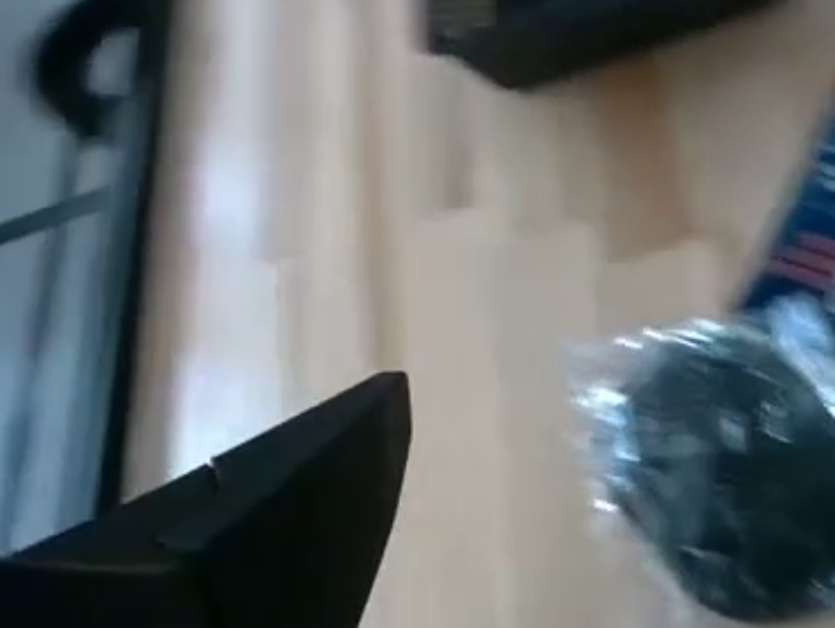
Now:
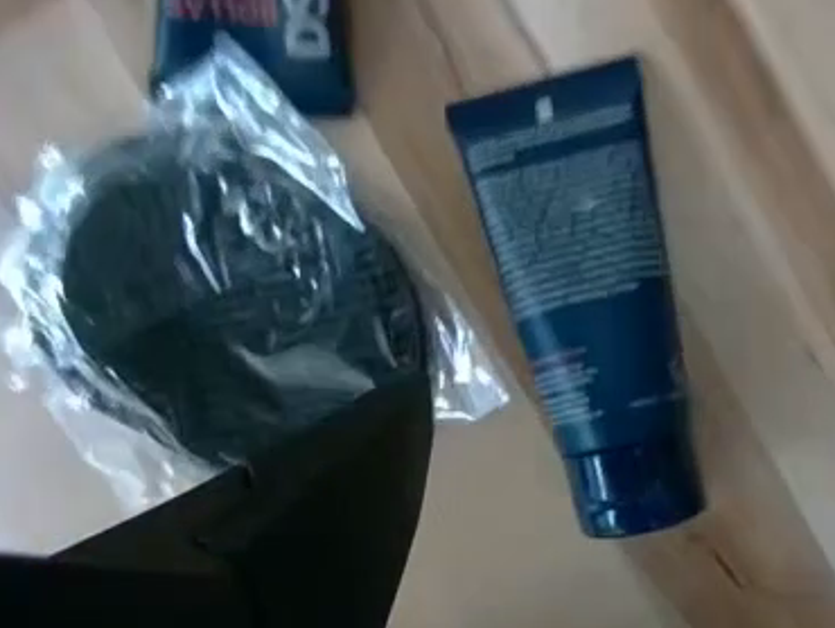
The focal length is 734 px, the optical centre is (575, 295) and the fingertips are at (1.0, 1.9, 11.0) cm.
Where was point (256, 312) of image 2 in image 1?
[744, 477]
